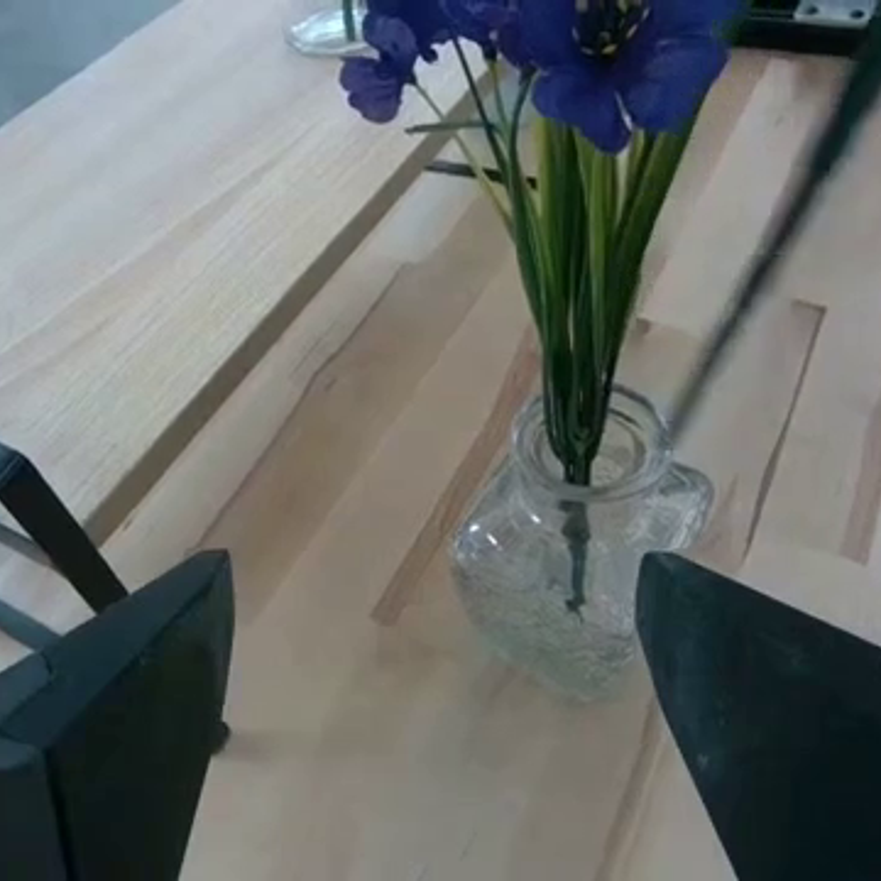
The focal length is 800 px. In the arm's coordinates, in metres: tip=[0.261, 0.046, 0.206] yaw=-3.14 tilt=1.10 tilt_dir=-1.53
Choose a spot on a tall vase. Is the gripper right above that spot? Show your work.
Tall vase: pixel (551, 610)
Spot straight below the gripper: below the image
Offset right in the image ≈ 0.037 m
Offset up in the image ≈ 0.069 m
Image right, in the arm's axes = (cos(yaw), sin(yaw)) = (cos(-3.14), sin(-3.14)) = (-1.000, -0.002)
Image up, in the arm's axes = (-sin(yaw), cos(yaw)) = (0.002, -1.000)
Move = offset right × image right + offset up × image up = 0.037 × (-1.000, -0.002) + 0.069 × (0.002, -1.000) = (-0.037, -0.069) m
New position = tip + move = (0.261, 0.046) + (-0.037, -0.069) = (0.224, -0.023) m
Distance to move = √((-0.037)² + (-0.069)²) = 0.078 m
Lined up (within 0.02 m)? 0.078 ≥ 0.02, so no
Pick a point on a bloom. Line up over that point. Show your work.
Bloom: pixel (630, 57)
Spot straight below the gripper: below the image
Offset right in the image ≈ 0.037 m
Offset up in the image ≈ 0.077 m
Image right, in the arm's axes = (cos(yaw), sin(yaw)) = (cos(-3.14), sin(-3.14)) = (-1.000, -0.002)
Image up, in the arm's axes = (-sin(yaw), cos(yaw)) = (0.002, -1.000)
Move = offset right × image right + offset up × image up = 0.037 × (-1.000, -0.002) + 0.077 × (0.002, -1.000) = (-0.037, -0.077) m
New position = tip + move = (0.261, 0.046) + (-0.037, -0.077) = (0.224, -0.031) m
Distance to move = √((-0.037)² + (-0.077)²) = 0.085 m
Lined up before moving (within 0.02 m)? 0.085 ≥ 0.02, so no
